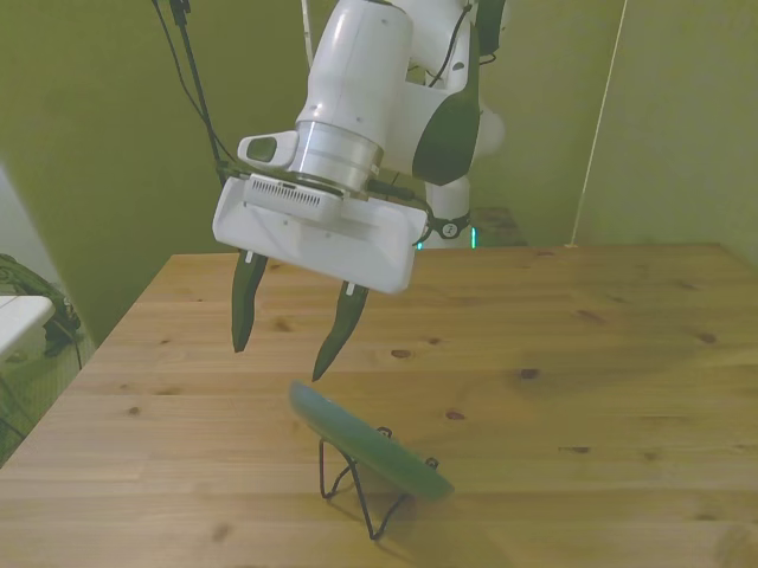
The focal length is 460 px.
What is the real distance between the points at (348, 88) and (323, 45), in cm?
4.7
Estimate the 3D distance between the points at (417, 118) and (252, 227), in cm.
19.7
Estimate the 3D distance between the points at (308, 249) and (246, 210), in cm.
7.5
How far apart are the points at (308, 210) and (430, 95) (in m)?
0.178
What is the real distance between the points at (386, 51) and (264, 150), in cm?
13.7
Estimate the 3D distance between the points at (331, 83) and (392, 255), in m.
0.155
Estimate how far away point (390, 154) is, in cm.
48.8
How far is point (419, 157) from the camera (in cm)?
47.9
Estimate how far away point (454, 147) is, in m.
0.465
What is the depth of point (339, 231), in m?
0.413
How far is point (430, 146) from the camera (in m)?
0.468
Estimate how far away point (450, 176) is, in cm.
49.5
